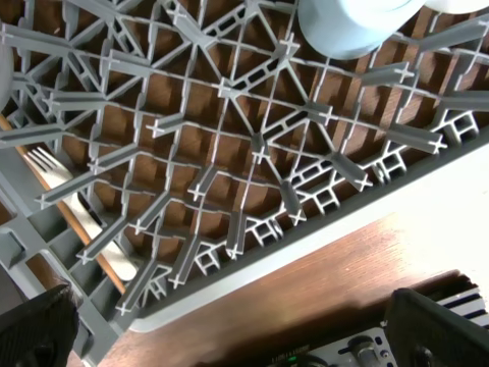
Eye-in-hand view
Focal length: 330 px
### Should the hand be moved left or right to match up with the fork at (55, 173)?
left

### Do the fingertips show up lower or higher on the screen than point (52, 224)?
lower

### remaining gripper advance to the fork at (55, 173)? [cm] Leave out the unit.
22.3

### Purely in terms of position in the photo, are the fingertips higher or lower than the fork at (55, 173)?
lower

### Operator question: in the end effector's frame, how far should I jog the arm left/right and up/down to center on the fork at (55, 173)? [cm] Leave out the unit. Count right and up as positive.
(-17.4, -5.4)

